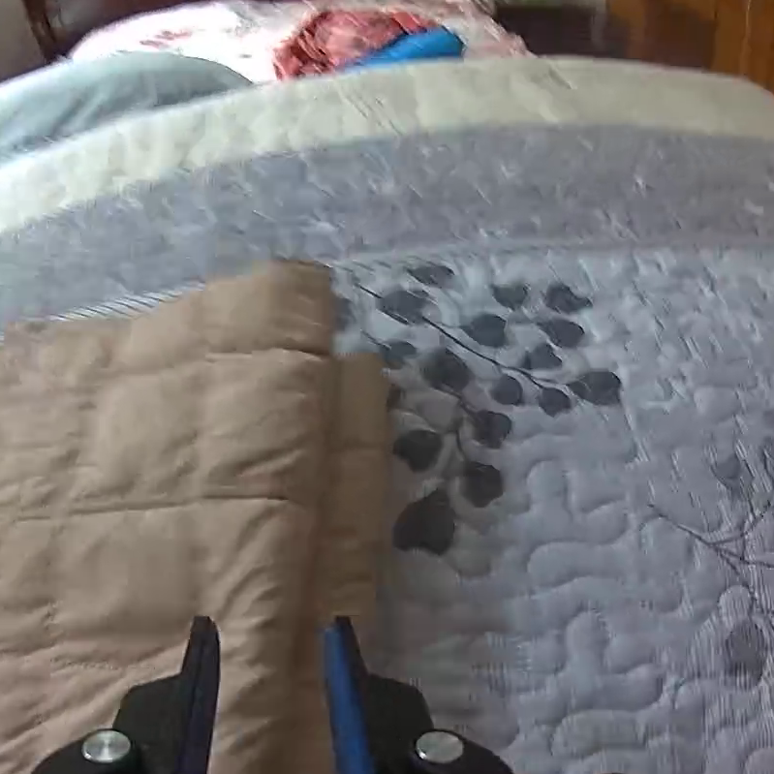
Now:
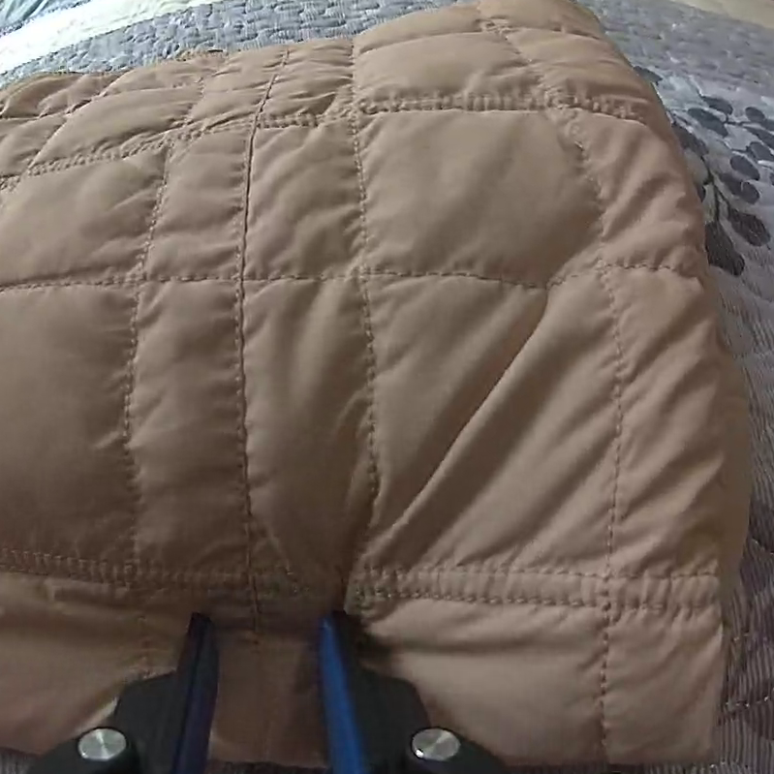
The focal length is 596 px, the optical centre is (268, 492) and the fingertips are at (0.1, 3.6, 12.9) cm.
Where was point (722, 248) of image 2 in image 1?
[438, 521]
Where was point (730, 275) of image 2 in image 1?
[433, 556]
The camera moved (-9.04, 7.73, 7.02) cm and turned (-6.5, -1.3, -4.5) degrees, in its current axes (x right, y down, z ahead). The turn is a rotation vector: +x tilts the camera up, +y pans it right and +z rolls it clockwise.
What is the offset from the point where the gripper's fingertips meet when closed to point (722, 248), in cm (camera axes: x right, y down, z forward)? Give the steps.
Same point in image 1: (438, 521)
Lens distortion: too large to triangulate
Depth by eye ~ 14.9 cm
Right of the camera ~ 15.8 cm
Down from the camera ~ -8.5 cm
Offset = (right, down, depth) - fingertips = (15.8, -8.5, 14.9) - (0.1, 3.6, 12.9) = (15.7, -12.1, 2.0) cm
Is that point where the fingertips would close? no
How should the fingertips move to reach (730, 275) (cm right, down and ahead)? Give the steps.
Same point in image 1: (433, 556)
Lens distortion: too large to triangulate
Depth by eye ~ 14.4 cm
Right of the camera ~ 15.5 cm
Down from the camera ~ -7.3 cm
Offset = (right, down, depth) - fingertips = (15.5, -7.3, 14.4) - (0.1, 3.6, 12.9) = (15.4, -10.9, 1.5) cm
Is that point where the fingertips would close? no
